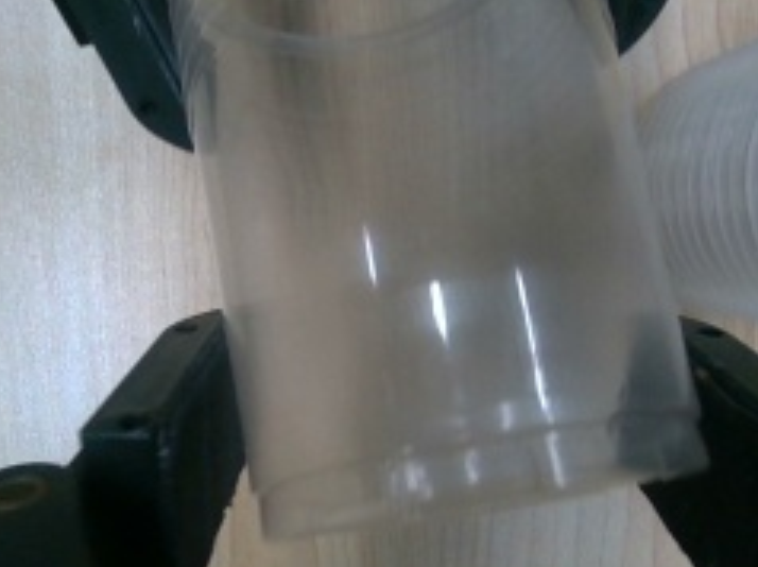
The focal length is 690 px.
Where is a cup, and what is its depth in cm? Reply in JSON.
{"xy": [460, 367], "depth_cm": 6.7}
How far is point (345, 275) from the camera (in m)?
0.08
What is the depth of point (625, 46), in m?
0.11
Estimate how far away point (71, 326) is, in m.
0.17
